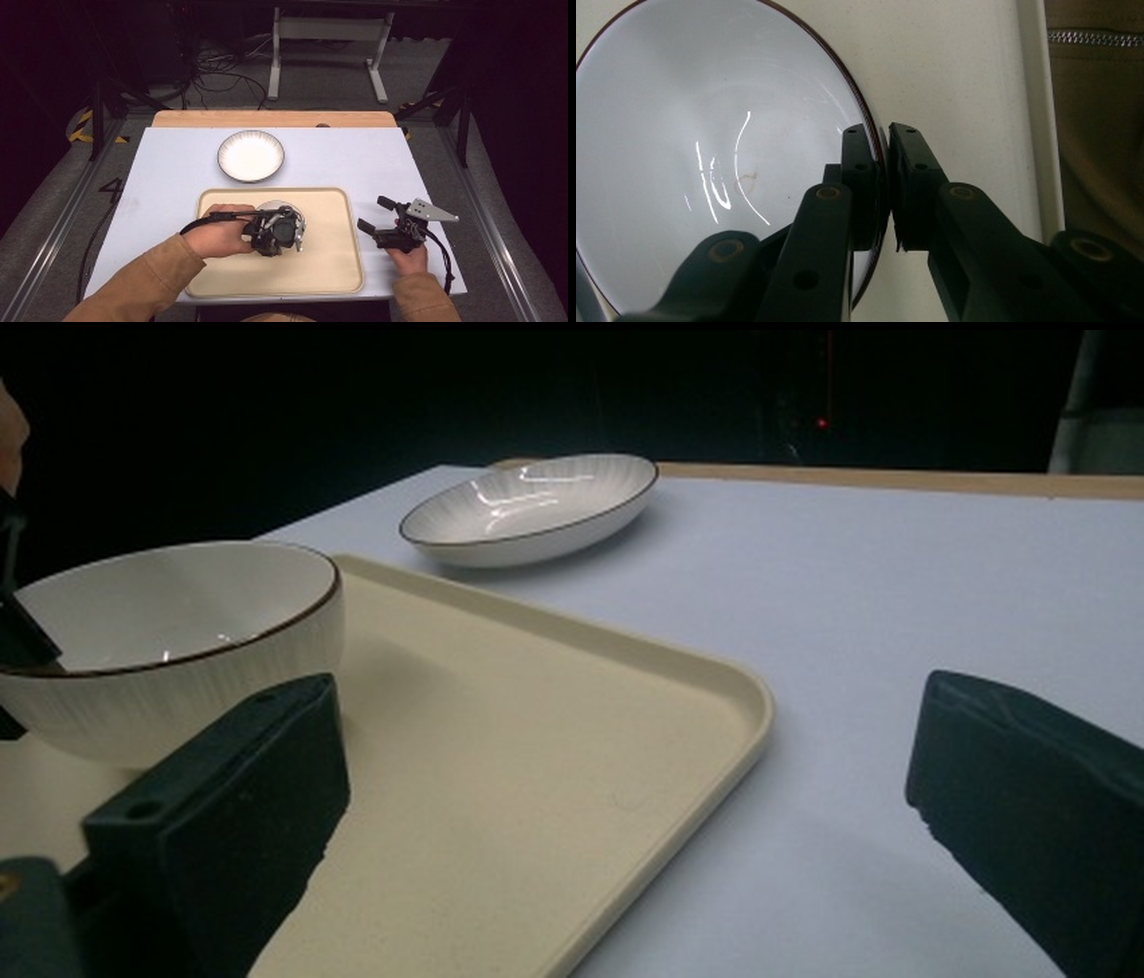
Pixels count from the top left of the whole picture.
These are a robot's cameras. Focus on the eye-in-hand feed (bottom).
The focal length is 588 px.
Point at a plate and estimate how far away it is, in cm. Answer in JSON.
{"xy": [532, 504], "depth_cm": 45.2}
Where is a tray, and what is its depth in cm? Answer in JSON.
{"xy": [567, 736], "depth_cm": 21.5}
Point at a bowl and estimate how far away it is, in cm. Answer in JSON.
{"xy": [174, 641], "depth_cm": 26.9}
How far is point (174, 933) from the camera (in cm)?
5.4
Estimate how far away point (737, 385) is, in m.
1.565
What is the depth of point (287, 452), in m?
0.733
